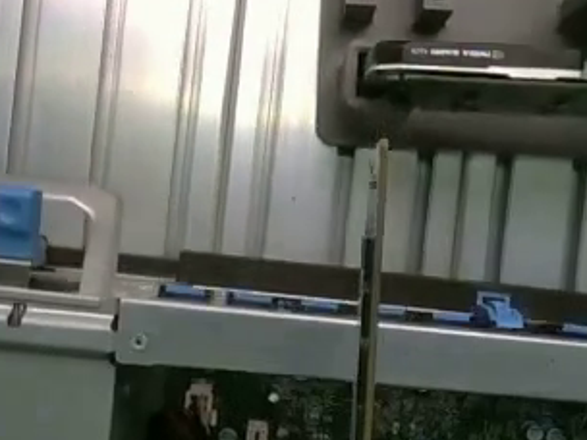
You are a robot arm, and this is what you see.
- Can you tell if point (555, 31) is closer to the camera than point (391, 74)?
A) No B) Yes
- A
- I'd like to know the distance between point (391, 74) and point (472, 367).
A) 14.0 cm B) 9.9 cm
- A
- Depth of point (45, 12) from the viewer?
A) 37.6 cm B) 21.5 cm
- A
